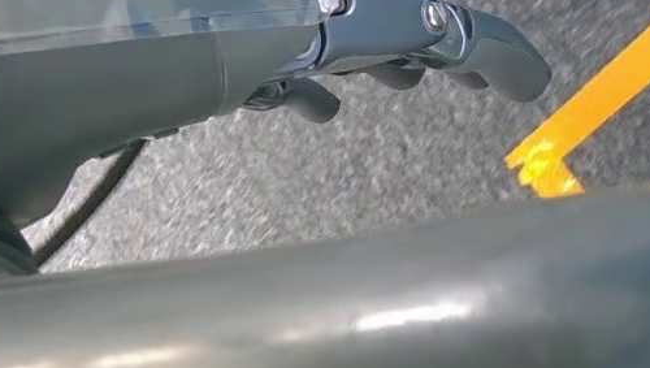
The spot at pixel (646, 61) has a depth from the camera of 8 inches.
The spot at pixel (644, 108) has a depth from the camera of 8 inches.
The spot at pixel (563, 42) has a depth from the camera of 9 inches.
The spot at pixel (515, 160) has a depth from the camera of 10 inches.
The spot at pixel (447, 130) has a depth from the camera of 10 inches.
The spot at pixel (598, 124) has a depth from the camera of 9 inches.
